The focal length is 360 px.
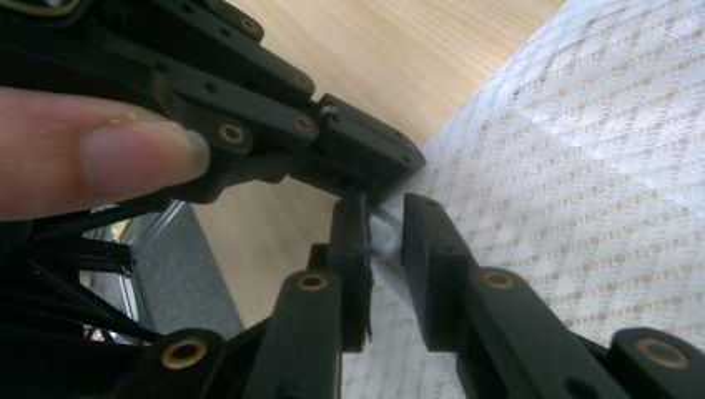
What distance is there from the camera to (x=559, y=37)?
0.379ft

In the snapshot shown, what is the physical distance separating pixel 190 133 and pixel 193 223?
1183 millimetres

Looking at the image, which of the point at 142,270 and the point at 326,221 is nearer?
the point at 326,221

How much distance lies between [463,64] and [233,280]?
0.434ft

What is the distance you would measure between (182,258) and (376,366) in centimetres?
116.4

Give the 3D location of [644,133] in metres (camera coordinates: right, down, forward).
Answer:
(0.081, -0.018, 0.099)

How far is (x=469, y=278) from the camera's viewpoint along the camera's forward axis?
0.070 metres

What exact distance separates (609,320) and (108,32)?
0.449 feet

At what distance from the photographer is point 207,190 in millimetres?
81

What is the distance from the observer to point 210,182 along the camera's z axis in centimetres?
7.9

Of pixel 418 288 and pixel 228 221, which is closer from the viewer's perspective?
pixel 418 288

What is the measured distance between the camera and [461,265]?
7.1 cm

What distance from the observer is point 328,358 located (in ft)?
0.168

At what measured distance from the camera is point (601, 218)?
9.9 cm

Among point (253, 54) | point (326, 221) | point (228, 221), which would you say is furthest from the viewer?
point (228, 221)

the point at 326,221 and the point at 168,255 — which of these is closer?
the point at 326,221

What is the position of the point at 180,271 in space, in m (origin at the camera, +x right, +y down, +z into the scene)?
(-0.536, 0.227, 1.126)

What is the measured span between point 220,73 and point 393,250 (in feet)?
0.211

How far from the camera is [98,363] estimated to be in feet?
0.806

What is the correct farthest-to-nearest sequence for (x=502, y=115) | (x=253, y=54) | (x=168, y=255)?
(x=168, y=255)
(x=502, y=115)
(x=253, y=54)

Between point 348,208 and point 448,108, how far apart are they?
67 millimetres

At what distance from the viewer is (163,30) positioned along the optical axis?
0.086 meters

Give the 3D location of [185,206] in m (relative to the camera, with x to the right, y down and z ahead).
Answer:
(-0.550, 0.025, 1.192)
